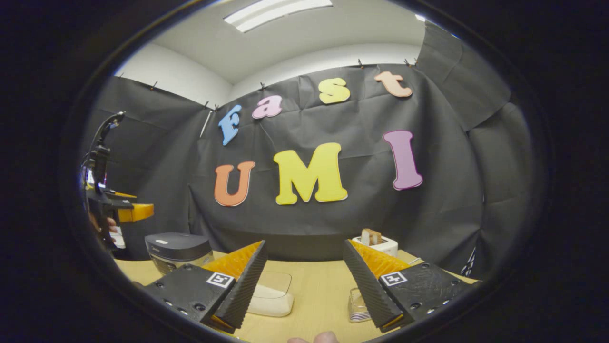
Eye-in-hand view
> Report the depth value at the pale wood-grain desk at (314, 290). Use a full sentence.
The photo places the pale wood-grain desk at (314, 290) at a depth of 42.4 centimetres.
> Camera-to-spot at (252, 243) range? Use a full sentence.
The distance between the lens and the spot at (252, 243) is 77.0 centimetres.
> Are the camera and the spot at (257, 228) separated by more than 32 centimetres?
yes
> Of the spot at (420, 178) and the spot at (211, 124), which one is farther from the camera? Use a full sentence.
Measured from the camera, the farther of the spot at (211, 124) and the spot at (420, 178) is the spot at (211, 124).
> Which is the more distant of the spot at (185, 121) and the spot at (343, 297)? Use a full sentence.
In terms of distance to the camera, between the spot at (185, 121) and the spot at (343, 297) the larger belongs to the spot at (185, 121).
> Need depth of the spot at (356, 72) from the camera. Use a full sentence.
Relative to the camera, the spot at (356, 72) sits at a depth of 76.3 centimetres.
